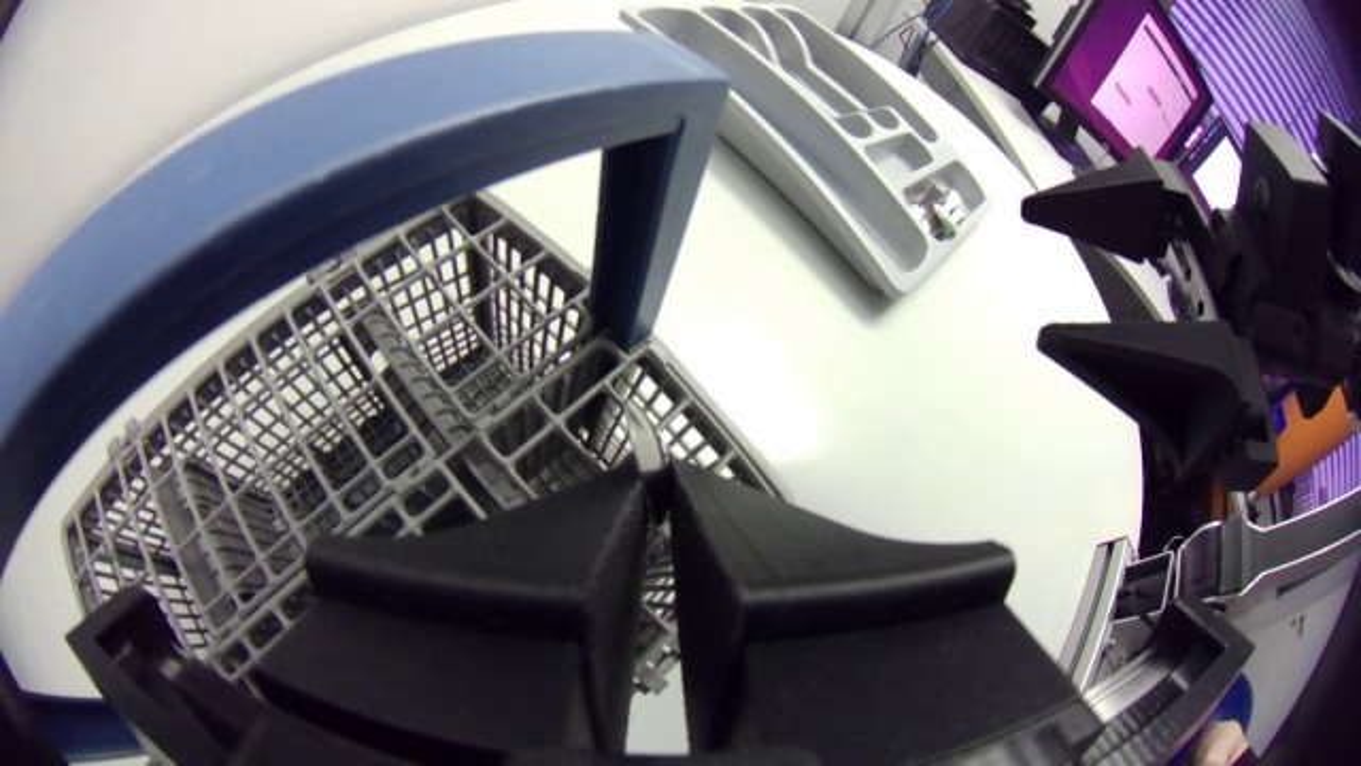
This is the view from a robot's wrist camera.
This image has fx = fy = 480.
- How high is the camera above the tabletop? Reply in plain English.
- It's 23.8 cm up.
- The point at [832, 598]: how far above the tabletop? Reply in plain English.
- It's 20.3 cm up.
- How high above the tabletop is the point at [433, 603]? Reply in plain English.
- Its height is 19.2 cm.
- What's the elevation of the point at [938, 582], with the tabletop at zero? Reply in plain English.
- Its height is 20.5 cm.
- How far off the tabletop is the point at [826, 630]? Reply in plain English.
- Its height is 20.0 cm.
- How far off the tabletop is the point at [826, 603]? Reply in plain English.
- It's 20.2 cm up.
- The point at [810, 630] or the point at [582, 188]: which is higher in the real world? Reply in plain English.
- It's the point at [810, 630].
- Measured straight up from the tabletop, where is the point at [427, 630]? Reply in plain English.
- Its height is 19.0 cm.
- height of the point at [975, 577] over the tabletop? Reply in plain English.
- Its height is 20.6 cm.
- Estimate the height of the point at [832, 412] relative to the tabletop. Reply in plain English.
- Its height is 0.0 cm.
